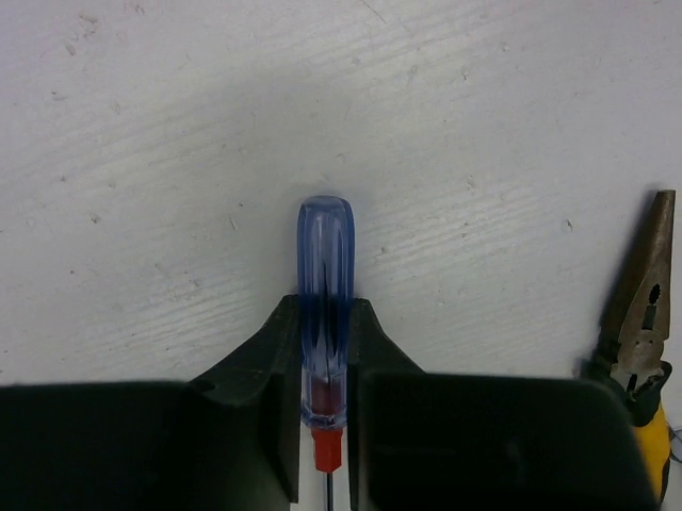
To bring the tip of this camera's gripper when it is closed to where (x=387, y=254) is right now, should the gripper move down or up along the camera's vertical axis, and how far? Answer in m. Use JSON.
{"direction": "up", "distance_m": 0.019}

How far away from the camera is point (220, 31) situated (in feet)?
0.378

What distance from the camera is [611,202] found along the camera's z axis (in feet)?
0.464

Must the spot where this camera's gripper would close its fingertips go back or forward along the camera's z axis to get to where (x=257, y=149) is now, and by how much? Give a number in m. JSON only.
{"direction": "back", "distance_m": 0.023}

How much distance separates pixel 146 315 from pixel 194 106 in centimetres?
7.2

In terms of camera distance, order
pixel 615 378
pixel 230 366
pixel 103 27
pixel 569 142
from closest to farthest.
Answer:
pixel 230 366 < pixel 103 27 < pixel 569 142 < pixel 615 378

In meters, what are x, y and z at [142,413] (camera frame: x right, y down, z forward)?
(-0.016, 0.012, 0.032)

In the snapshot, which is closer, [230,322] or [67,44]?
[67,44]

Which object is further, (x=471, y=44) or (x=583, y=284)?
(x=583, y=284)

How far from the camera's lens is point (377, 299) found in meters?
0.147

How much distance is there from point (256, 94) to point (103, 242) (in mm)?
68

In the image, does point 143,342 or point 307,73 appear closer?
point 307,73

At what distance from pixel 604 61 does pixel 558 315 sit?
87mm

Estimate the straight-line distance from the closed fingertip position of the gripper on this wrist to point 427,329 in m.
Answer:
0.038

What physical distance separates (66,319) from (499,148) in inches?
6.11

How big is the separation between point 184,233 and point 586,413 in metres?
0.125

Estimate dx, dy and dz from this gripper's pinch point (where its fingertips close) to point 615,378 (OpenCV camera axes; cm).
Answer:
(10.7, 2.7, 0.4)

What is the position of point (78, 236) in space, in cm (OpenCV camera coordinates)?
(-8.5, -0.8, 13.2)

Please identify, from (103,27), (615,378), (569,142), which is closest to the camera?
(103,27)

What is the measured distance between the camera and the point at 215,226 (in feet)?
0.439

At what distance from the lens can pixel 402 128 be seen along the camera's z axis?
12.8 centimetres

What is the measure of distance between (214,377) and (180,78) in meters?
0.088

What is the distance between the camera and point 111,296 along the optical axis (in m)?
0.139

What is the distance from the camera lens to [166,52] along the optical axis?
0.116 m

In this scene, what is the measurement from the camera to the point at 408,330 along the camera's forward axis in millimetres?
152

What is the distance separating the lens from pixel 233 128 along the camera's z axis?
0.124 m

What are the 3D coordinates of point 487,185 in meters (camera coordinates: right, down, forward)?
(0.047, -0.025, 0.136)
